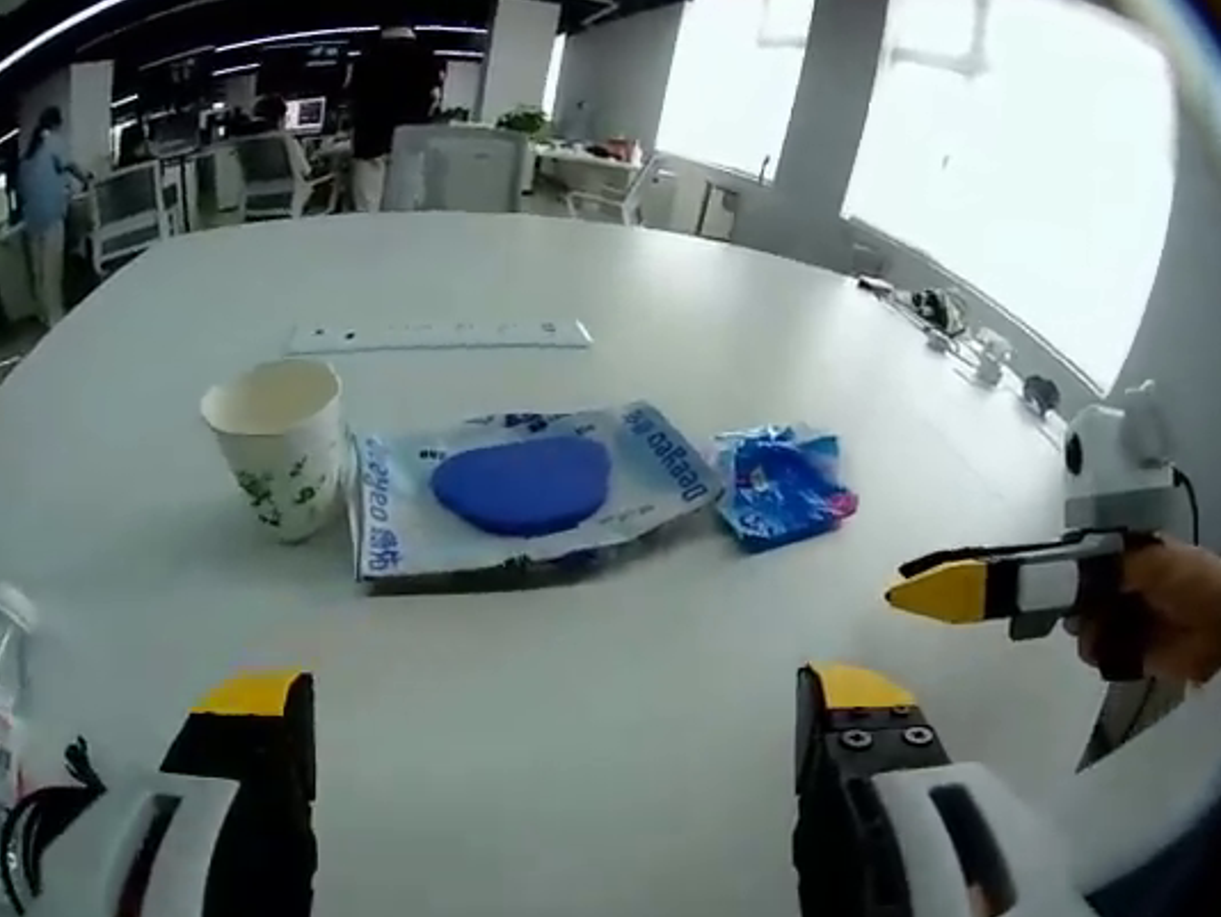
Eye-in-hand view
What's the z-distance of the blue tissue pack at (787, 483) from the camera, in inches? Maybe 12.8 inches.
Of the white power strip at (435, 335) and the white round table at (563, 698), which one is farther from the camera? Probably the white power strip.
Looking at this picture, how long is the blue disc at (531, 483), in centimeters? I'd guess 10.2 centimeters.
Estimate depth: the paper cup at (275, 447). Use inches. About 7.5 inches.
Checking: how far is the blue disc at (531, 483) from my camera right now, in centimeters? Maybe 28.0 centimeters.
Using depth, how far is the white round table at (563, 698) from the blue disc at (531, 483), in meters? ~0.125 meters
